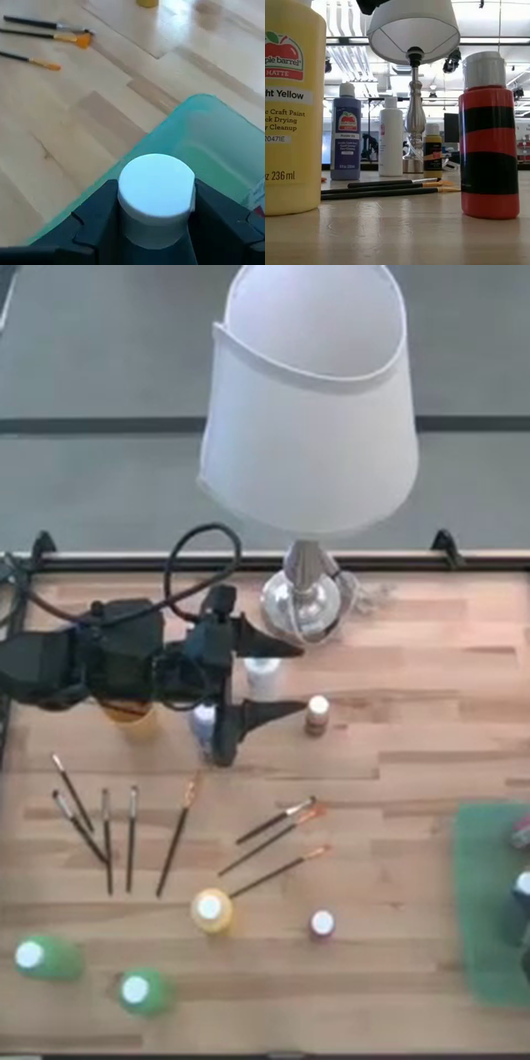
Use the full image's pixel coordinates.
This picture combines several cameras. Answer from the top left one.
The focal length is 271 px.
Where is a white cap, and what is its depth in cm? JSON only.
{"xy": [155, 219], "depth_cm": 8.2}
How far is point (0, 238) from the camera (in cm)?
23.9
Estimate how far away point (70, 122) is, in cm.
29.7
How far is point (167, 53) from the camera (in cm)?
34.5
